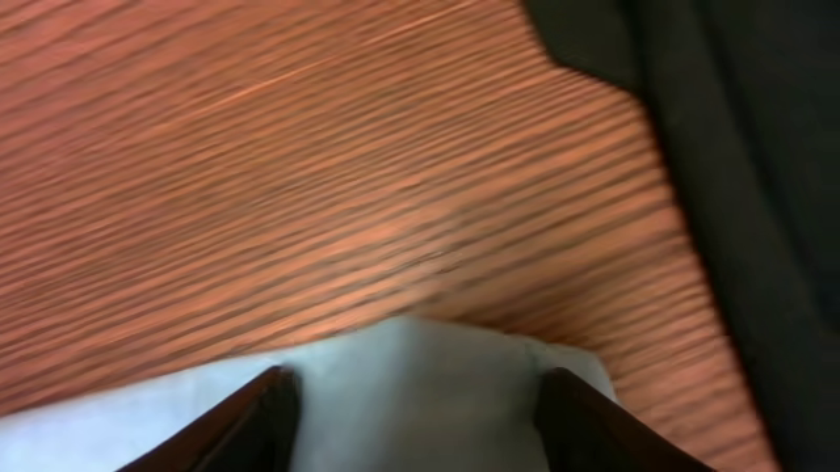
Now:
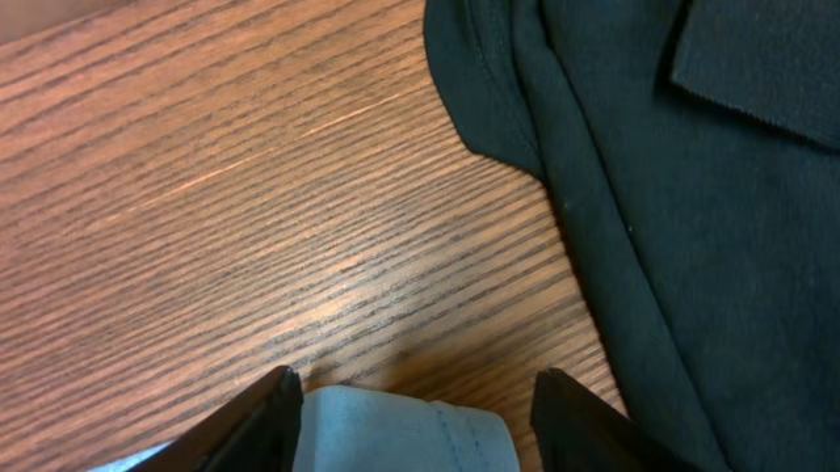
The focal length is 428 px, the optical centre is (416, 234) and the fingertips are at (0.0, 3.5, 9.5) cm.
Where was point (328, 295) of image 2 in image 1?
[386, 215]
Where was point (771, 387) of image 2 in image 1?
out of view
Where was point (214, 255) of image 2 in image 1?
[265, 167]
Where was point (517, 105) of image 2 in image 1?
[617, 10]
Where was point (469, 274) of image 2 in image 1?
[548, 199]
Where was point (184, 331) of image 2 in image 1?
[230, 246]
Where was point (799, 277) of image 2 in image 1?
out of view
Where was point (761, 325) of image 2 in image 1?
out of view
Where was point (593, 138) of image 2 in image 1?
[713, 40]
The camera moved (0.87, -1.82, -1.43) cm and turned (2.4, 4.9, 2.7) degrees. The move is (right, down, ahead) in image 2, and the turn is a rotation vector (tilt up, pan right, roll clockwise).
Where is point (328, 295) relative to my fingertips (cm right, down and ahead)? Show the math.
Match in image 1: (386, 215)
Lens distortion: small
Corrected for the turn = (386, 215) rotated by (-2.4, -4.9, -2.7) degrees = (349, 235)
Shift in y = 235 − 295 = -60 px
Pixels from centre = 235 − 234 = 1 px
Depth = (focal length × move down − pixels from centre × move ahead) ÷ shift = (428 × (-1.82) − 1 × (-1.43)) ÷ (-60) = (-778.96 − (-1.43)) ÷ (-60) = -777.53 ÷ (-60) = 13.0 cm
Right of the camera = (x − centre x) × depth ÷ focal length = (328 − 416) × 13.0 ÷ 428 = -2.7 cm
Down from the camera = (y − centre y) × depth ÷ focal length = (295 − 234) × 13.0 ÷ 428 = 1.9 cm
Offset = (right, down, depth) − fingertips = (-2.7, 1.9, 13.0) − (0.0, 3.5, 9.5) = (-2.7, -1.6, 3.5) cm
Between the fingers? no
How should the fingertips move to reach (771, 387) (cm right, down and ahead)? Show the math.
Match in image 1: out of view, so can't triangulate
Depth by eye ≈ 10.0 cm
Right of the camera = (x − centre x) × depth ÷ focal length = (771 − 416) × 10.0 ÷ 428 = 8.3 cm
Down from the camera = (y − centre y) × depth ÷ focal length = (387 − 234) × 10.0 ÷ 428 = 3.6 cm
Offset = (right, down, depth) − fingertips = (8.3, 3.6, 10.0) − (0.0, 3.5, 9.5) = (8.3, 0.1, 0.5) cm
Between the fingers? no
